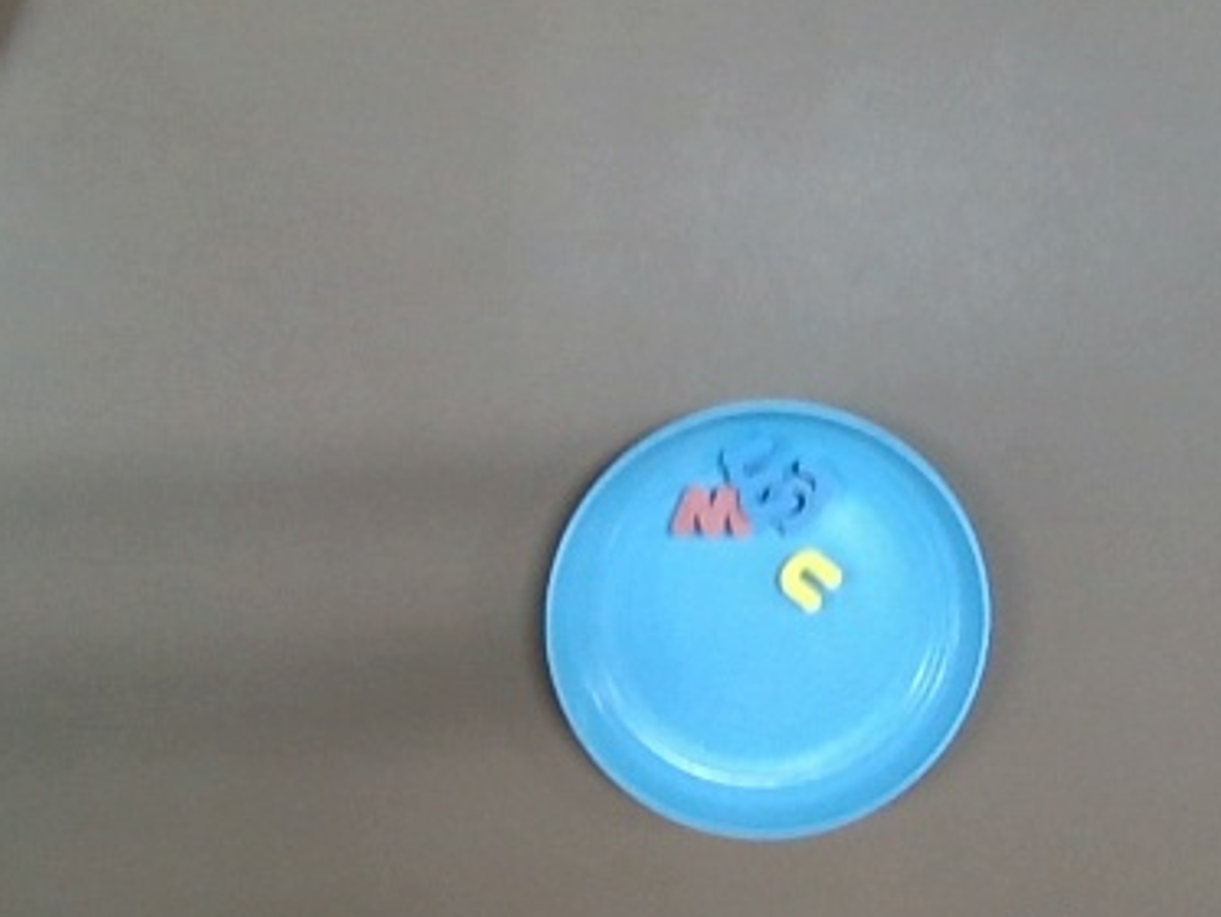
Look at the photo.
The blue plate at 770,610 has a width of 0.198 metres.
